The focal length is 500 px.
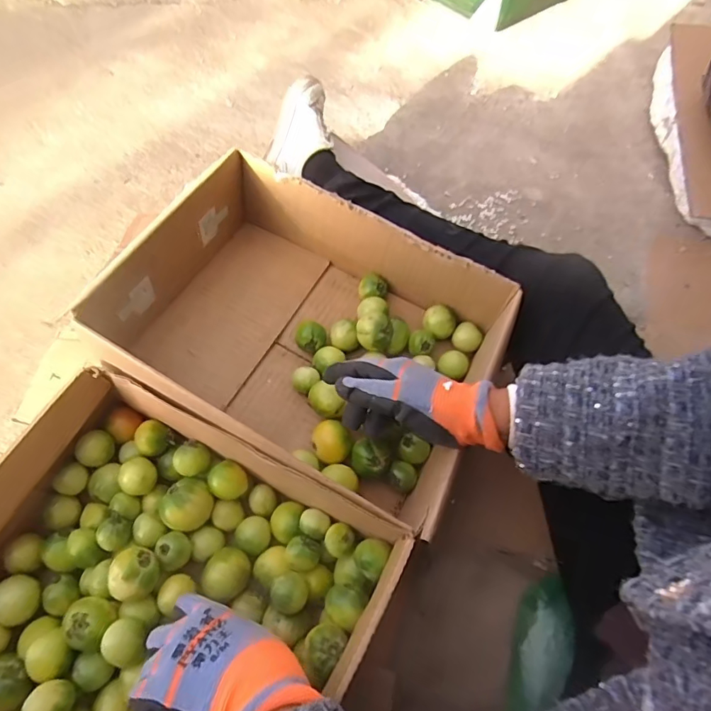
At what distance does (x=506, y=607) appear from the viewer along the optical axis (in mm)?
512

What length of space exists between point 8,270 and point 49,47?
0.694 meters

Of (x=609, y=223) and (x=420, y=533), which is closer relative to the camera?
(x=420, y=533)

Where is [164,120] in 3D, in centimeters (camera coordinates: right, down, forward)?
(-38.8, -47.6, 97.4)

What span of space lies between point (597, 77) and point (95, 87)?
1.033m

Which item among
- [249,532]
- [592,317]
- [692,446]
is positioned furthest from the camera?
[592,317]

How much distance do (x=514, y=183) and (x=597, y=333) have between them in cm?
43.2

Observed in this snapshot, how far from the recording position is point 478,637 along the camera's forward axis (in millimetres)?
498

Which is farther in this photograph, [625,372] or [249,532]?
[249,532]

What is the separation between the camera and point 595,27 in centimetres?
119.0

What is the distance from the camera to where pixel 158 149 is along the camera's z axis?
3.054 ft

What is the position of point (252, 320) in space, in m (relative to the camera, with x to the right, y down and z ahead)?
(-0.121, -0.042, 0.570)

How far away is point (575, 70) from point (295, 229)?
1068 millimetres

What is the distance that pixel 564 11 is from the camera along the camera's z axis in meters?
1.114

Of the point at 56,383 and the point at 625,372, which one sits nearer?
the point at 625,372

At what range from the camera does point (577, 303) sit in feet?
1.698

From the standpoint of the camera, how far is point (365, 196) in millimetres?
646

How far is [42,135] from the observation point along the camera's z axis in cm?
94.2

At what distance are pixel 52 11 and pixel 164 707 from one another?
5.093 feet

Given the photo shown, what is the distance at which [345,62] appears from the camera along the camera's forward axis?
3.478ft

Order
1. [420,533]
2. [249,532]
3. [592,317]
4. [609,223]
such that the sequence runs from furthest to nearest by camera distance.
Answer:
1. [609,223]
2. [592,317]
3. [249,532]
4. [420,533]

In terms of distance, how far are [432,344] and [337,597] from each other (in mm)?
277

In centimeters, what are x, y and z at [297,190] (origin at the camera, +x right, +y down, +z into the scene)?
(-6.6, -18.6, 55.0)
